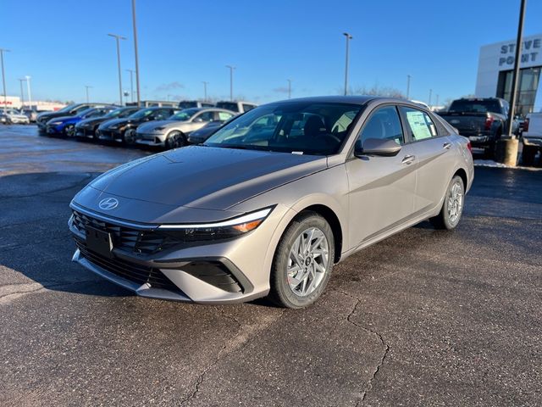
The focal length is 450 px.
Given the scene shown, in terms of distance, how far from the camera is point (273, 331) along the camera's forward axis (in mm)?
3055

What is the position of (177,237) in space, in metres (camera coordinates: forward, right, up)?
(2.79, -0.58, -0.21)

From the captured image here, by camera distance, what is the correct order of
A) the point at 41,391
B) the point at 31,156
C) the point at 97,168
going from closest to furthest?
1. the point at 41,391
2. the point at 97,168
3. the point at 31,156

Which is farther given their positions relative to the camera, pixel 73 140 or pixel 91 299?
pixel 73 140

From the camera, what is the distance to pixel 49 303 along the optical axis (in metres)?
3.43

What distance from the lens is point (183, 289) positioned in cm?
281

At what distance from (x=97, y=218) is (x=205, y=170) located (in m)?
0.84

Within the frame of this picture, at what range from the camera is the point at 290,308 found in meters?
3.29

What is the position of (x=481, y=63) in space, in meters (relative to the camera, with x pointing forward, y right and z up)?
(42.53, 20.00, 13.32)

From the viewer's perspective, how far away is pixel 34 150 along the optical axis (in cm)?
1478

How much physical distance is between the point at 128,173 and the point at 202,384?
1.86 m

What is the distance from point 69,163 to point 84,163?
0.36m

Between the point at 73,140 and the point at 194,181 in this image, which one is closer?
the point at 194,181

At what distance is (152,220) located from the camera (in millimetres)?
2818

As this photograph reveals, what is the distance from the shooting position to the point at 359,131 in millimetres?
3932

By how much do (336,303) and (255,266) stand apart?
0.93 meters

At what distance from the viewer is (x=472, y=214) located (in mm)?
6445

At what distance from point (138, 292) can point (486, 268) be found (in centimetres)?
327

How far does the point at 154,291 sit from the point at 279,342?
88 cm

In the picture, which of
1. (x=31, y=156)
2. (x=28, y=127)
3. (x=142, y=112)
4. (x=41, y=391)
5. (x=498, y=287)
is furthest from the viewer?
(x=28, y=127)

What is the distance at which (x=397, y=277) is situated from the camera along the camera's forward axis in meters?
4.05

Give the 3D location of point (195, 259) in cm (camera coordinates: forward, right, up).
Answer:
(276, -47, -35)
